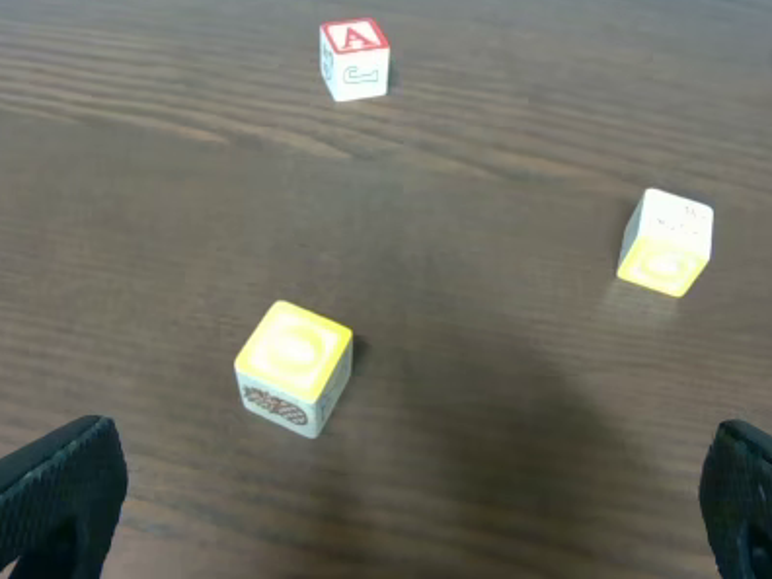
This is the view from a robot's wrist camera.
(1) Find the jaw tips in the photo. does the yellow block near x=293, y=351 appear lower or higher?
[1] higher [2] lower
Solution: 1
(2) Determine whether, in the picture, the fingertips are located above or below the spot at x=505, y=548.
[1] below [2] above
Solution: 2
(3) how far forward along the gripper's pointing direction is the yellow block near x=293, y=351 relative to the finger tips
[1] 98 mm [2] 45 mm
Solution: 1
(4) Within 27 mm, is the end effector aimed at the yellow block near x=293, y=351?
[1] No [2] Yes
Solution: 1
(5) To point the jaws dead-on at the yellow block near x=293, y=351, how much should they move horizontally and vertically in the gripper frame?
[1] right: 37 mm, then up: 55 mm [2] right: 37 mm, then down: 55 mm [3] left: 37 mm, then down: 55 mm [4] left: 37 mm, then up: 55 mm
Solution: 3
